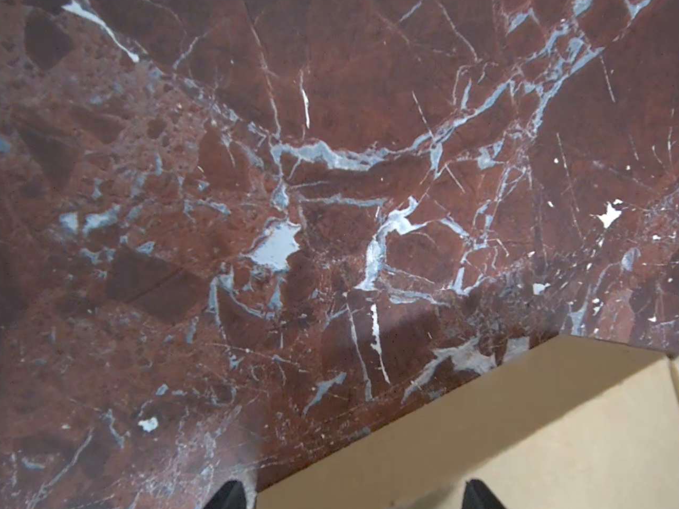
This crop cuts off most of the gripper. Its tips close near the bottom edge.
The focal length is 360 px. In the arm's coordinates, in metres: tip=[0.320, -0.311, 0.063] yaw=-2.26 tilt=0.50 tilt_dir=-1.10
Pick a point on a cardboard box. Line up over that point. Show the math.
Cardboard box: pixel (576, 429)
Going straight down, the gripper lands at: (327, 427)
Offset right in the picture ≈ 0.068 m
Offset up in the picture ≈ 0.013 m
Picture right, in the arm's axes = (cos(yaw), sin(yaw)) = (cos(-2.26), sin(-2.26)) = (-0.636, -0.772)
Picture up, in the arm's axes = (-sin(yaw), cos(yaw)) = (0.772, -0.636)
Move = offset right · picture right + offset up · picture up = 0.068 · (-0.636, -0.772) + 0.013 · (0.772, -0.636) = (-0.033, -0.061) m
Goal = tip + move = (0.320, -0.311) + (-0.033, -0.061) = (0.287, -0.372) m
Length of the move = √((-0.033)² + (-0.061)²) = 0.069 m
Lined up to begin with (within 0.02 m)? 0.069 ≥ 0.02, so no
